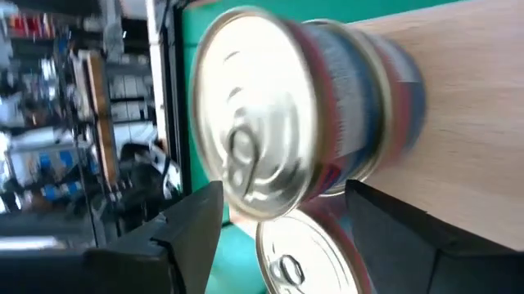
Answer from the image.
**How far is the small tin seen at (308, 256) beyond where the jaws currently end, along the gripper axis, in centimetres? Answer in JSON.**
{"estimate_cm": 2.7}

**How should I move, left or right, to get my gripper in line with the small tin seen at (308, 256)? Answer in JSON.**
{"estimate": "right"}

